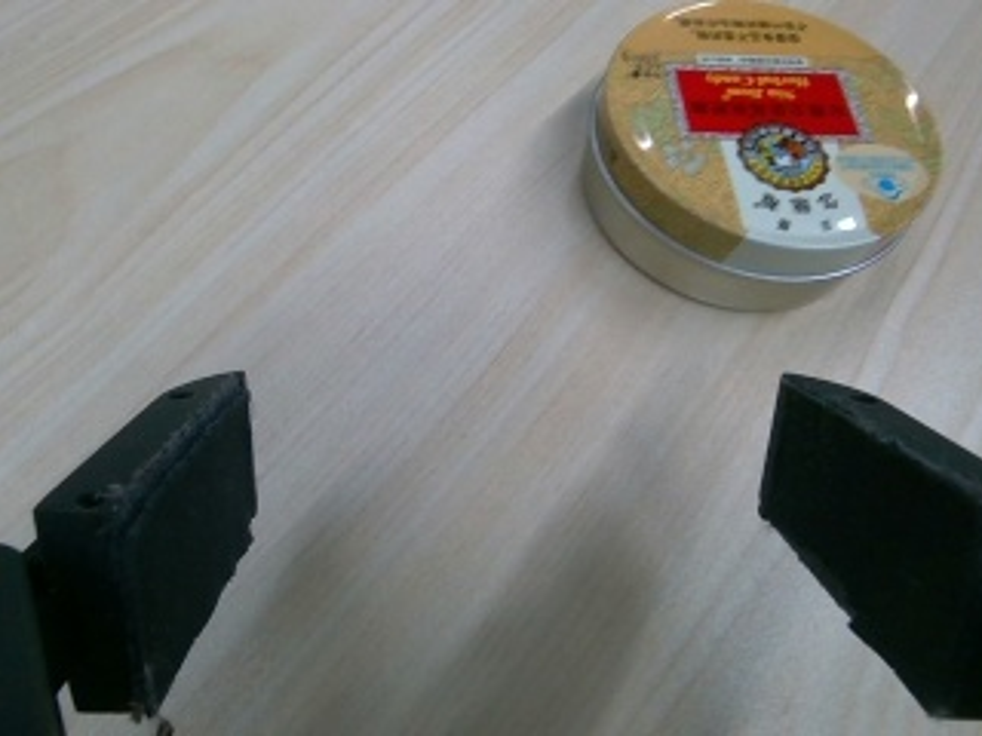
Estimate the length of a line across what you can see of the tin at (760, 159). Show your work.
Actual span ≈ 6.6 cm
Edge pixels: (601, 80), (903, 231)
Span in the image = √((903 - 601)² + (231 - 80)²) = 338 px
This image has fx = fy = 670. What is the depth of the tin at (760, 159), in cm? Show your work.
Depth = focal length · actual span / span in the image = 670 · 6.6 / 338 = 13.1 cm
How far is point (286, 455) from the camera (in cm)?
12.7
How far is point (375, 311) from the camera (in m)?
0.141
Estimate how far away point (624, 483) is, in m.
0.128
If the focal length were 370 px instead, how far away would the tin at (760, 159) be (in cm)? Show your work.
Depth = focal length · actual span / span in the image = 370 · 6.6 / 338 = 7.2 cm
